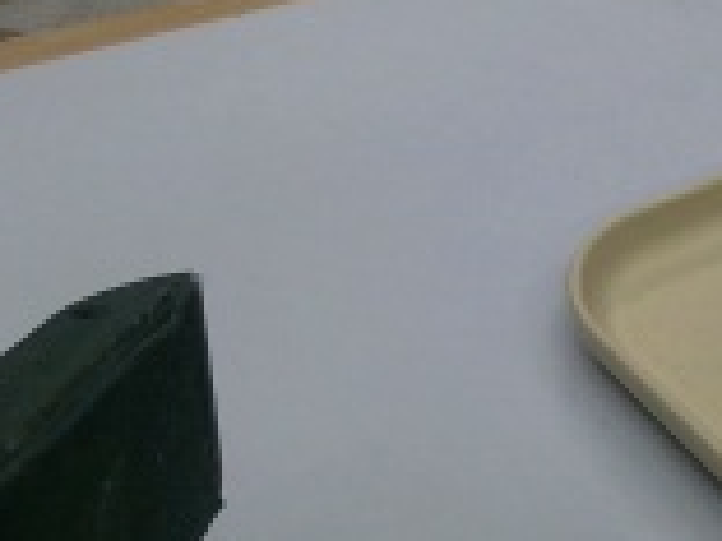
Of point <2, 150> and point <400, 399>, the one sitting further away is point <2, 150>.
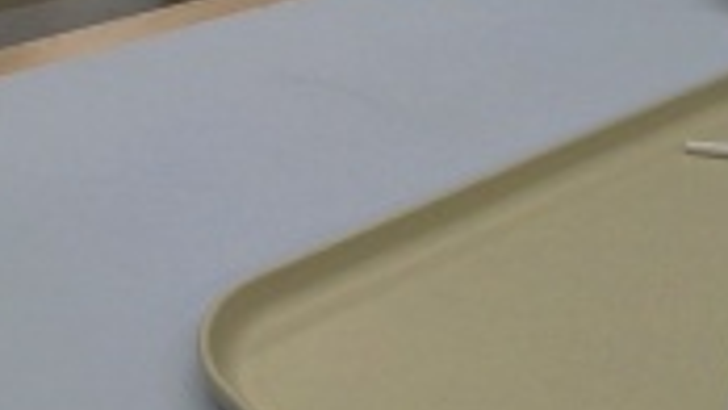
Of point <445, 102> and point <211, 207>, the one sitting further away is point <445, 102>.
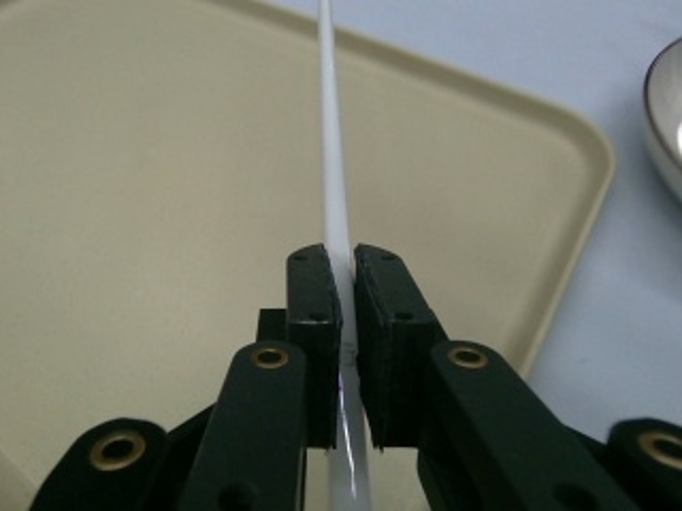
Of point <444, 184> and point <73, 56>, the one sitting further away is point <73, 56>.
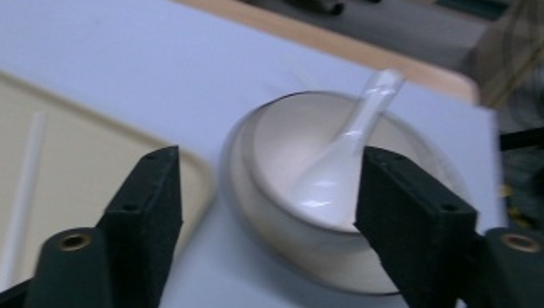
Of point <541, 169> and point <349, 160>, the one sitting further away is point <541, 169>.
